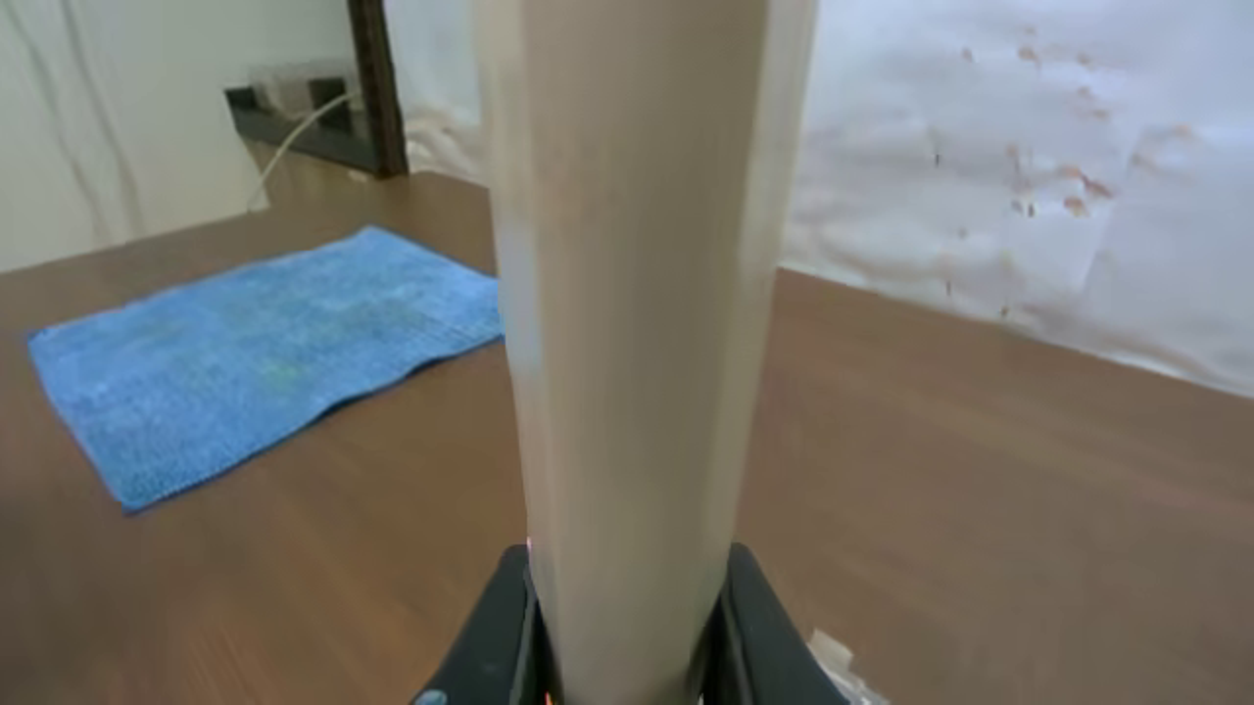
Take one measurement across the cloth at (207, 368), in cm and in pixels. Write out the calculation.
Actual span ≈ 30.5 cm
Edges: (71, 428), (454, 262)
Span in the image = √((454 - 71)² + (428 - 262)²) = 417 px
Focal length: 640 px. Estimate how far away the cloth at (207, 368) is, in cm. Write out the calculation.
Depth = focal length × actual span / span in the image = 640 × 30.5 / 417 = 46.8 cm
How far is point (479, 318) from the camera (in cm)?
50.4
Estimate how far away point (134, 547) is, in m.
0.312
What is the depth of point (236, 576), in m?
0.294
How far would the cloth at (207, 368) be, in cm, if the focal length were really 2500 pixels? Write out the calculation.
Depth = focal length × actual span / span in the image = 2500 × 30.5 / 417 = 182.9 cm
